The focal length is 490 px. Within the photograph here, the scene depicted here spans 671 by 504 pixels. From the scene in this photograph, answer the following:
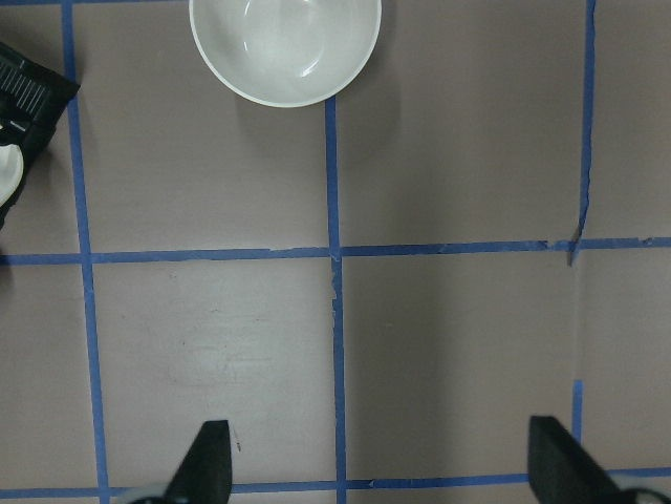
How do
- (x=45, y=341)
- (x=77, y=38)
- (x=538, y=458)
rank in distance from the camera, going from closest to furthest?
(x=538, y=458) < (x=77, y=38) < (x=45, y=341)

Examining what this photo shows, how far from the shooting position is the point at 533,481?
142 millimetres

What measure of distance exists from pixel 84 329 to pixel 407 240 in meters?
0.327

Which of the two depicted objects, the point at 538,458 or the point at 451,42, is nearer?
the point at 538,458

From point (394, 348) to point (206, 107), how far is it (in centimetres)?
29.3

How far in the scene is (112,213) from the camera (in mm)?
464

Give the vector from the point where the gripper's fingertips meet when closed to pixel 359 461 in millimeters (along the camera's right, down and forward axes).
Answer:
(9, 153, 334)

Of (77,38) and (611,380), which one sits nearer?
(77,38)

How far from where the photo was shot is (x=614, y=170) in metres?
0.467

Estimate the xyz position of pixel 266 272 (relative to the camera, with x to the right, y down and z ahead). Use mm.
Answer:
(-69, 18, 473)

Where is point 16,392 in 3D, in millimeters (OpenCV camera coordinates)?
(-320, 137, 481)

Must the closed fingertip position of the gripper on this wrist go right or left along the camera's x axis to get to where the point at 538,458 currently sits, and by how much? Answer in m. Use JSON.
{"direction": "right", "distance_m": 0.044}

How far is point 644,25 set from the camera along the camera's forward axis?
1.486ft

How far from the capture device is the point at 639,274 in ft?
1.568

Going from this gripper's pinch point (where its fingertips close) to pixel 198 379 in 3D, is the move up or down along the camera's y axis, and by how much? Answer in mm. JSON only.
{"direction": "down", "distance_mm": 67}

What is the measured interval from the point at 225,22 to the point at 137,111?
0.119m

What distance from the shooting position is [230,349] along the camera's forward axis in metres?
0.480

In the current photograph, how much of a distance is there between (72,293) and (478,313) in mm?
397

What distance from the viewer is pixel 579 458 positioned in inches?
4.67

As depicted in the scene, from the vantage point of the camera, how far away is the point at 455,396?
1.603 feet

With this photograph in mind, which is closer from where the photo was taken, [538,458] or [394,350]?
[538,458]

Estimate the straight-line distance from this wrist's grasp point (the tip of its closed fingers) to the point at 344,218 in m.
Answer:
0.321

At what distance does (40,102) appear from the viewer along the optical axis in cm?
43.4

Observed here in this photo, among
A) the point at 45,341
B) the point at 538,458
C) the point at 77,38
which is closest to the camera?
the point at 538,458

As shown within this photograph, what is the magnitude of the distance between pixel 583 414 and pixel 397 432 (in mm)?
189

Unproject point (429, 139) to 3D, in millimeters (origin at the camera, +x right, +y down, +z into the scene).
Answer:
(86, -109, 461)

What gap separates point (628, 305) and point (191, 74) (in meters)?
0.478
